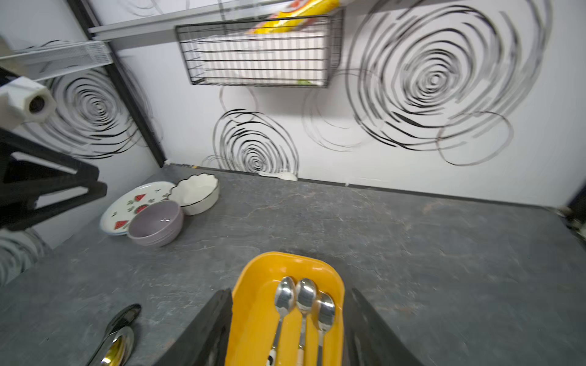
What is the lateral distance, with direction, from the gripper tips to the spoon at x=285, y=288?

Left: 0.4 centimetres.

By how much should the gripper move forward to bring its tips level with the spoon at x=285, y=288?

17.1 centimetres.

